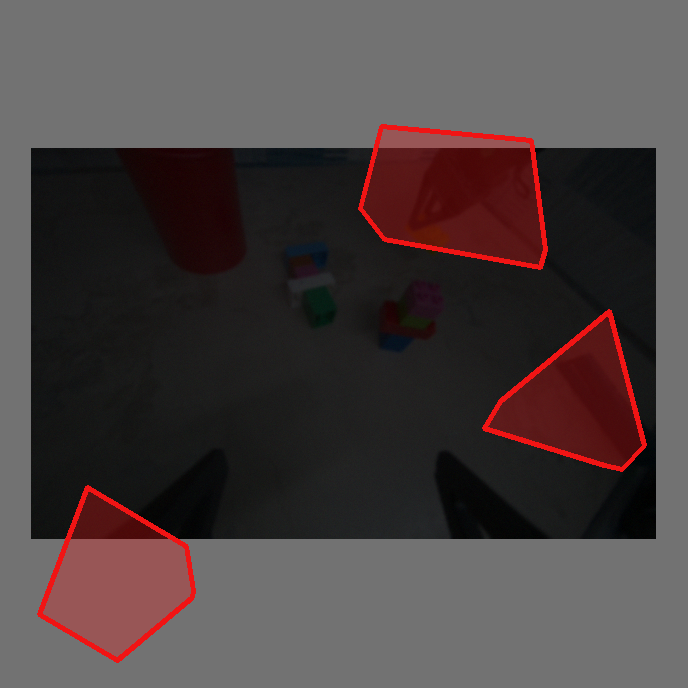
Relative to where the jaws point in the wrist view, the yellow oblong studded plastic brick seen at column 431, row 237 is 6.3 centimeters up.
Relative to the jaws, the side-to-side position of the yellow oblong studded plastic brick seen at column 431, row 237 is 15.9 centimeters to the right.
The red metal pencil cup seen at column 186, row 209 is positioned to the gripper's left.
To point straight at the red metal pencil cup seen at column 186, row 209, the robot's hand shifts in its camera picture up.
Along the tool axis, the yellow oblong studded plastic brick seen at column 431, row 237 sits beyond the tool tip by 32.3 centimeters.
